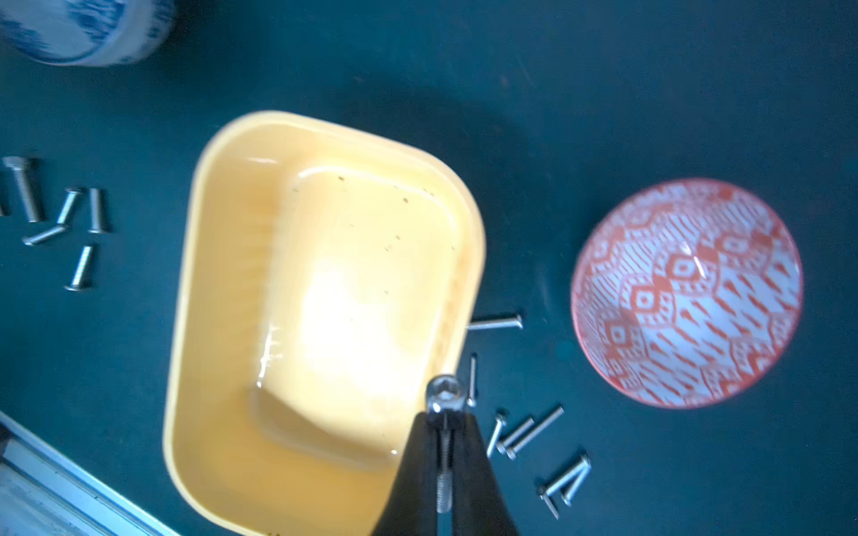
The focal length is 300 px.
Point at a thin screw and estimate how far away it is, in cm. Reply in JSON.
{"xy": [540, 427], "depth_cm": 23.6}
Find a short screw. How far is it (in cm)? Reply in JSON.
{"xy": [498, 417], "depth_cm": 23.8}
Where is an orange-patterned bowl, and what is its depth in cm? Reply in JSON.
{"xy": [686, 280], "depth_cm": 19.3}
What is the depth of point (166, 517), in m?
0.28
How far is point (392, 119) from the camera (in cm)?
22.1
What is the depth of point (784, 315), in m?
0.16
